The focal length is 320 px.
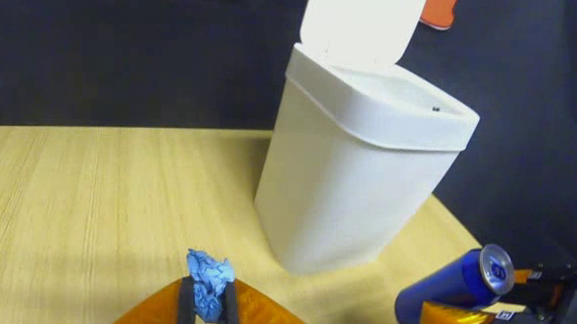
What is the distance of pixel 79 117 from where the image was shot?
18.84 inches

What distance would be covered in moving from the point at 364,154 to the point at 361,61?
0.220m

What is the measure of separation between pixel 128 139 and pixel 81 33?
0.835ft

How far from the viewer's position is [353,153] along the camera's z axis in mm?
293

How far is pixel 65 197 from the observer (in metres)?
0.378

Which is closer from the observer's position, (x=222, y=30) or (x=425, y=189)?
(x=425, y=189)

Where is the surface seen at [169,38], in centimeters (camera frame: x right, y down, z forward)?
(-17.9, -22.3, 43.8)

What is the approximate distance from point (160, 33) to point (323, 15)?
0.251 metres

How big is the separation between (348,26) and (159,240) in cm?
41.7

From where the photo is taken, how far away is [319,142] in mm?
320

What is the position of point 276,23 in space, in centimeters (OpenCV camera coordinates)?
(-1.0, -26.5, 49.2)

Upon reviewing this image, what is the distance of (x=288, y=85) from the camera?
0.379 m

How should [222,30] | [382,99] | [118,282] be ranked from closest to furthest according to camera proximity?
[382,99] → [118,282] → [222,30]

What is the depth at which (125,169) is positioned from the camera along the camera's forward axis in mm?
477

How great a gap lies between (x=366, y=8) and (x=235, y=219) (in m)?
0.396

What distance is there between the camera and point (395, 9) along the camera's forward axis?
388 mm

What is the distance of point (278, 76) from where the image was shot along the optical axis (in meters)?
0.582

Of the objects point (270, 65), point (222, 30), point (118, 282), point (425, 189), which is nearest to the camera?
point (118, 282)

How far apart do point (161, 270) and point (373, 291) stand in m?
0.296

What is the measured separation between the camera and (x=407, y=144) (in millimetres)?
294

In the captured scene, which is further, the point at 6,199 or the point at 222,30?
the point at 222,30

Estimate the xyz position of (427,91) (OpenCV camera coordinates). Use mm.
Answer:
(202, -107, 410)
